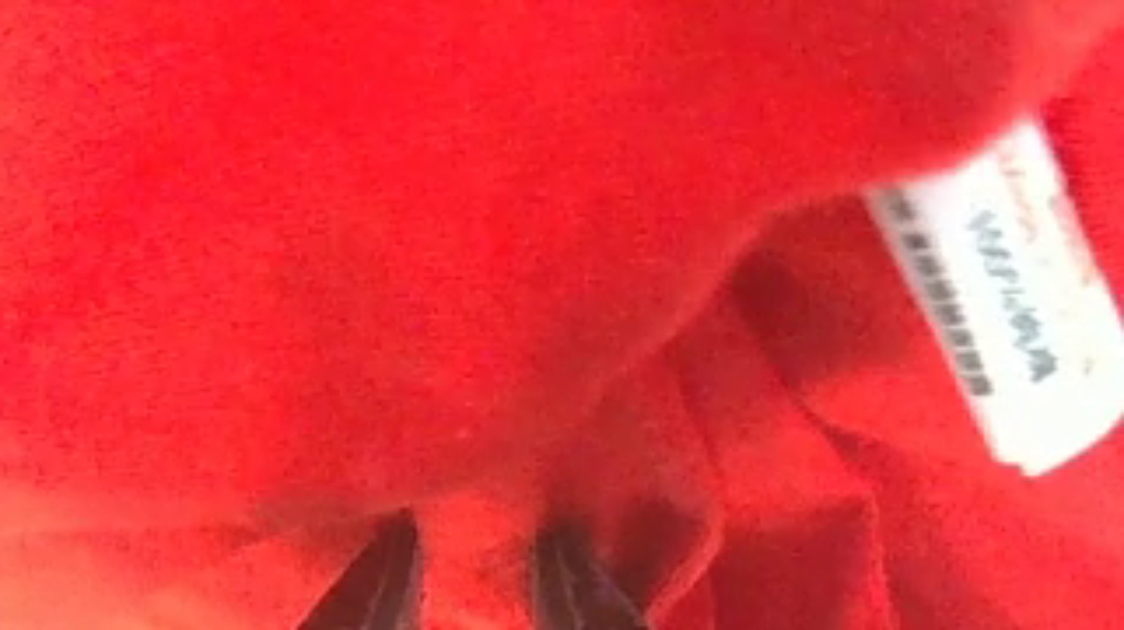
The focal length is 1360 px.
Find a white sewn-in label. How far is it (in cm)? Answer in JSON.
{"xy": [1006, 337], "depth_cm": 12.3}
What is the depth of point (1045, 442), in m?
0.129
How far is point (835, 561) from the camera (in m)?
0.140
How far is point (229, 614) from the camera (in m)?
0.148
